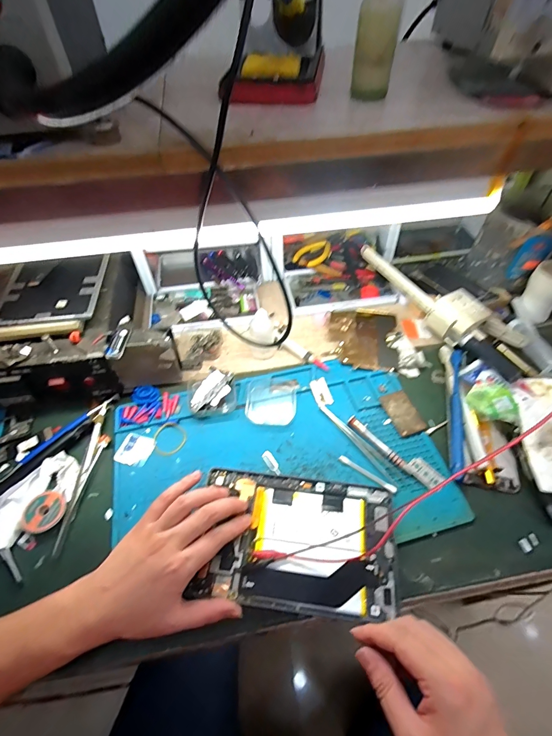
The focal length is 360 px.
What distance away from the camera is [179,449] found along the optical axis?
0.446m

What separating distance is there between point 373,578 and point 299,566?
2.85 inches

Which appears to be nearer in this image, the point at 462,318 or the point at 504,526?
the point at 504,526

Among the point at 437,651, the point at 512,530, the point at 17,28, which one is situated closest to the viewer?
the point at 17,28

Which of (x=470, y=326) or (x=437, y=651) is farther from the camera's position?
(x=470, y=326)

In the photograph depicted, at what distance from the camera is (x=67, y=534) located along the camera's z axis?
38.7cm

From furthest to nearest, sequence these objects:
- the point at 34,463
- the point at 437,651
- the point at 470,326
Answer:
the point at 470,326 → the point at 34,463 → the point at 437,651

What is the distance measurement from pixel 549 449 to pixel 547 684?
1.195 m

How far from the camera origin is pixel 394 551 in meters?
0.363

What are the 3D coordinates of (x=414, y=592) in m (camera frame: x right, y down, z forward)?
(0.133, 0.215, 0.347)

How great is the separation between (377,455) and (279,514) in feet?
0.448

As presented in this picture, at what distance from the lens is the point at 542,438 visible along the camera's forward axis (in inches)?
16.35

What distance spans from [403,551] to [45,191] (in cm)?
46.1

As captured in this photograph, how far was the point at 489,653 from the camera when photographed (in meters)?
1.186

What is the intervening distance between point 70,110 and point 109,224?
6.34 inches

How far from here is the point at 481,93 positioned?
33.1cm

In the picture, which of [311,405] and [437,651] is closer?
[437,651]

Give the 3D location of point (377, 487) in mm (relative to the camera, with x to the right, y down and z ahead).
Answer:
(114, 134, 406)

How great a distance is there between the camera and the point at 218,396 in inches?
18.73

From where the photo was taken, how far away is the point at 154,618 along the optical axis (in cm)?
31.5

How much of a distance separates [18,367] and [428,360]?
538 mm

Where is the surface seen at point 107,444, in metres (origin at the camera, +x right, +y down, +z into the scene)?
(-0.212, 0.096, 0.455)

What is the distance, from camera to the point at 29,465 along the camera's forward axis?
0.424 m
